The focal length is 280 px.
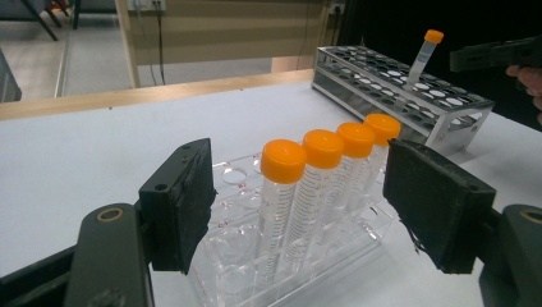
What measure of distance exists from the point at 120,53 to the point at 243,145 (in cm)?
280.3

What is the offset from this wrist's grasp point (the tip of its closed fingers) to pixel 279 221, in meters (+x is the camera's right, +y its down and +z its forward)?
(-0.005, 0.034, 0.034)

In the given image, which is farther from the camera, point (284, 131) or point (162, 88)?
point (162, 88)

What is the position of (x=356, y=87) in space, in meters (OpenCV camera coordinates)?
(0.126, -0.098, 0.410)

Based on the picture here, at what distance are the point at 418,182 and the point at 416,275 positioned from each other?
175mm

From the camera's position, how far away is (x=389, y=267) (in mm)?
223

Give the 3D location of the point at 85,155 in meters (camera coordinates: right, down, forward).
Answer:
(-0.200, 0.002, 0.297)

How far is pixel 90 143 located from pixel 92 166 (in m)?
0.044

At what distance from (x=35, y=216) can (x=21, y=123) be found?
0.562 feet

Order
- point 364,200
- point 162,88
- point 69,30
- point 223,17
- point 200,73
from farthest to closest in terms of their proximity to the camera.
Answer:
point 69,30, point 200,73, point 223,17, point 162,88, point 364,200

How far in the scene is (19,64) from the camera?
216.3 cm

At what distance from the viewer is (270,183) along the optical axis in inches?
5.07

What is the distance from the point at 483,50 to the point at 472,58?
0.012 m

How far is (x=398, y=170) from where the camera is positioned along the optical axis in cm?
9.7

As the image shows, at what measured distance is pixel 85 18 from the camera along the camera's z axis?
11.565 ft

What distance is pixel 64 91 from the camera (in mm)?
1880

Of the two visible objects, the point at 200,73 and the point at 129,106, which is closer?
the point at 129,106

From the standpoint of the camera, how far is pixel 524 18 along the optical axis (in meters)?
0.861

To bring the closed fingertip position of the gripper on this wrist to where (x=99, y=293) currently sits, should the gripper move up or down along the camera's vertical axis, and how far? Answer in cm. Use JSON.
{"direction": "down", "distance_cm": 2.0}

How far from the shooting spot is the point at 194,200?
8.2 centimetres

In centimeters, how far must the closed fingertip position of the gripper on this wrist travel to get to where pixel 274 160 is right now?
1.3

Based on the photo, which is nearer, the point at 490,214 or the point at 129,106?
the point at 490,214

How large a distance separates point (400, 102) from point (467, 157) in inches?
4.60

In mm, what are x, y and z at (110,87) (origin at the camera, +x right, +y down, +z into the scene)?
(-1164, -478, 2001)

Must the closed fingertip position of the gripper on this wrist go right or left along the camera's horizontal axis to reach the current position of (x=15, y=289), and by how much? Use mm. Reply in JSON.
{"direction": "left", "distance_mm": 59}

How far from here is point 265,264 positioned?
6.49 inches

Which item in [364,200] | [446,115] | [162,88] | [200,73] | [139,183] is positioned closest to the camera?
[364,200]
